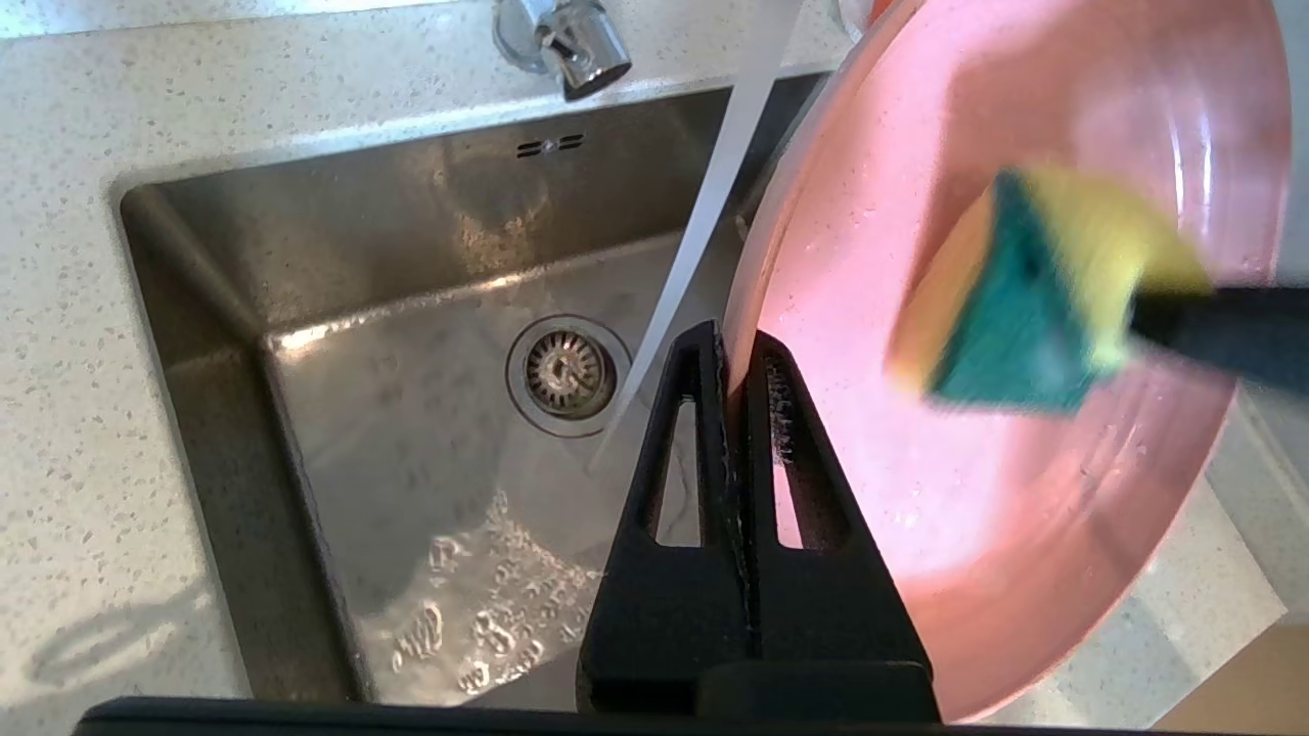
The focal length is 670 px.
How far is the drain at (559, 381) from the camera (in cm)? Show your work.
Actual size: about 11.6 cm
Endpoints: (539, 427), (587, 319)
Apparent size = sqrt((587 - 539)^2 + (427 - 319)^2) = 118 px
Distance = focal length * actual size / apparent size = 670 * 11.6 / 118 = 65.9 cm
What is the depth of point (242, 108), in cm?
38.8
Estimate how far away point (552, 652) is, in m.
0.528
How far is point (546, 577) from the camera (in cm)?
55.0
